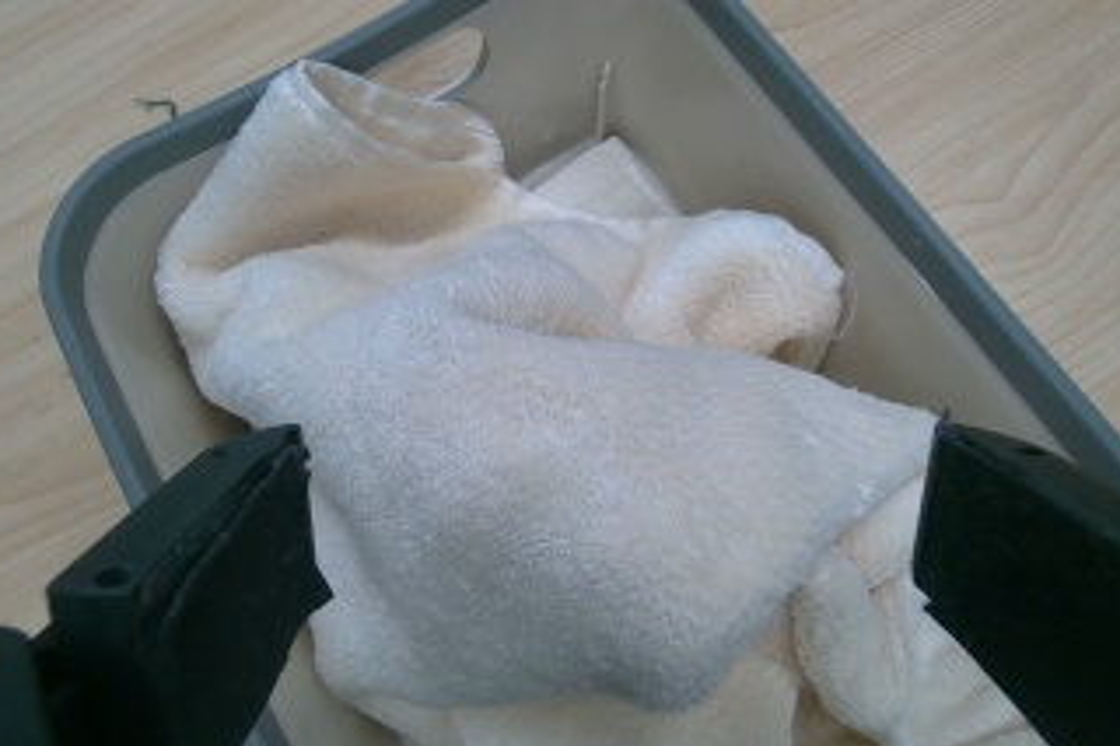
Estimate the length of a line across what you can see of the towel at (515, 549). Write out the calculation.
True size ≈ 13.6 cm
Opposite edges: (317, 649), (839, 386)
Size in pixels = √((839 − 317)² + (649 − 386)²) = 585 px
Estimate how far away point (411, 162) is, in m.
0.22
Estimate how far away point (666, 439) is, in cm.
14.0
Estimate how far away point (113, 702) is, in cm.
6.5
